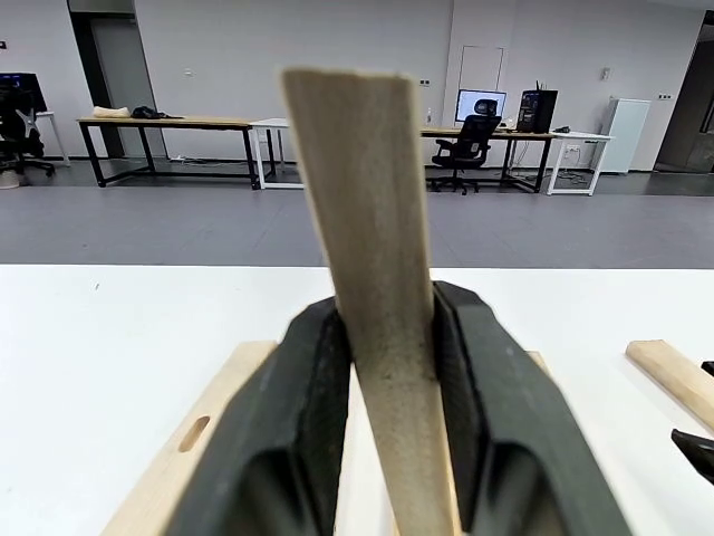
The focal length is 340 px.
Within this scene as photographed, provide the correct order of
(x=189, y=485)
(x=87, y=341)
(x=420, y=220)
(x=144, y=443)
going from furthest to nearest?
1. (x=87, y=341)
2. (x=144, y=443)
3. (x=420, y=220)
4. (x=189, y=485)

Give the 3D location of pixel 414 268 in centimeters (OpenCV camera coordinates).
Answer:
(1.0, -0.4, 7.3)

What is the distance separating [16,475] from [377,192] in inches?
13.07

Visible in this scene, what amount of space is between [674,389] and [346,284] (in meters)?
0.376

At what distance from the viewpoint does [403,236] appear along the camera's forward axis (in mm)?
71

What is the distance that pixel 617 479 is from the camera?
0.241m

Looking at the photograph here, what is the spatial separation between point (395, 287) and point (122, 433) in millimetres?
294

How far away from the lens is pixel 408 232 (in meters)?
0.071

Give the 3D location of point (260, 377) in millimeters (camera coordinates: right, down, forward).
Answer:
(-20, 17, 63)

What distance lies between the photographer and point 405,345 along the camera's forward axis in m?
0.081

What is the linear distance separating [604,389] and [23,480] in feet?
1.533

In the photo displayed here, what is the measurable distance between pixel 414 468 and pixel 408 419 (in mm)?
20

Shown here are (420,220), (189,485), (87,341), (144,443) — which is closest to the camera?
(189,485)

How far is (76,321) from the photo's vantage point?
1.230ft

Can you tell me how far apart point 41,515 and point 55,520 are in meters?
0.012

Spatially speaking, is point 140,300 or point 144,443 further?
point 140,300

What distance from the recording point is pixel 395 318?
0.078m

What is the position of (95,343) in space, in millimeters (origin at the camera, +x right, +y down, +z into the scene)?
(-280, 58, 347)

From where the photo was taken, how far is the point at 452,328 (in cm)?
7.2

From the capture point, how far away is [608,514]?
4.2cm

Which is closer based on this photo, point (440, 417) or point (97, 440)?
point (440, 417)

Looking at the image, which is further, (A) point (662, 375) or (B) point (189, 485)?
(A) point (662, 375)

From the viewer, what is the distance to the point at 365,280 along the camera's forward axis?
7.4 cm
